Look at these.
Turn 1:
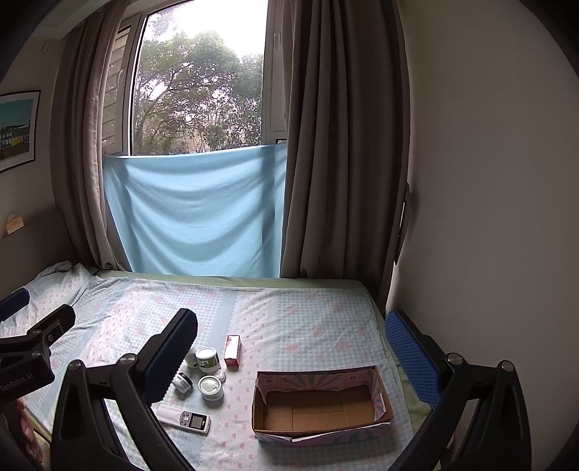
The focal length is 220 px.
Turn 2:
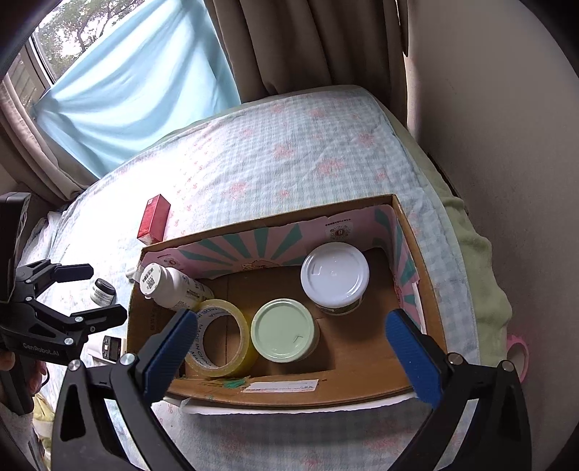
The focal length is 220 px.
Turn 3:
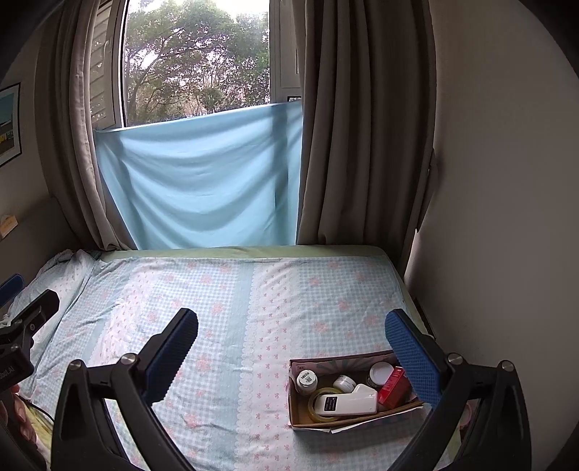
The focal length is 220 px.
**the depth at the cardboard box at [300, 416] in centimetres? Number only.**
43.2

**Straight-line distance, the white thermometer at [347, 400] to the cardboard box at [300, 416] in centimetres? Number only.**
12.7

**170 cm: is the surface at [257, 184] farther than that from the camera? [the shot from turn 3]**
no

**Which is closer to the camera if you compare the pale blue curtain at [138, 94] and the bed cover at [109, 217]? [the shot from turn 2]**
bed cover

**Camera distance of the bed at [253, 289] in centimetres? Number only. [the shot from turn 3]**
80.4

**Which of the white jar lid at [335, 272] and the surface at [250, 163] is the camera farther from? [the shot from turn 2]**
surface at [250, 163]

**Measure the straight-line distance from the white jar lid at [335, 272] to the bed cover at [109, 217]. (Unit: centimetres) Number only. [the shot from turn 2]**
68.1

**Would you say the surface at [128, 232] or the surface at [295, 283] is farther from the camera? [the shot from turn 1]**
surface at [128, 232]

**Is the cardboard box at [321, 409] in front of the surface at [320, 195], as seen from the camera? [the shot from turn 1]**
yes

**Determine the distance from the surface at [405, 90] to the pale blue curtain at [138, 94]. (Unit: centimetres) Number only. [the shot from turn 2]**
108.0

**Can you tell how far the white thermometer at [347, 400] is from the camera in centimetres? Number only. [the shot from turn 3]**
41.1

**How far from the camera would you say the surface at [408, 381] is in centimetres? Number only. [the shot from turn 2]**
12.2

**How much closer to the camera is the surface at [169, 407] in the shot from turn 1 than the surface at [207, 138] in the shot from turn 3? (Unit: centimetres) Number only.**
50.1

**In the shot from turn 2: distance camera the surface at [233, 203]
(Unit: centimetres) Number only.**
37.9

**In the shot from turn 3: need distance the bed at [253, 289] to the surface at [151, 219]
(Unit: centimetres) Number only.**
84.9

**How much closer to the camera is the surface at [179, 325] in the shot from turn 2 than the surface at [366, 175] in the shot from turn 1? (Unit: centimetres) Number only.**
82.7

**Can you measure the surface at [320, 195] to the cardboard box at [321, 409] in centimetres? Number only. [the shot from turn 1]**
79.6

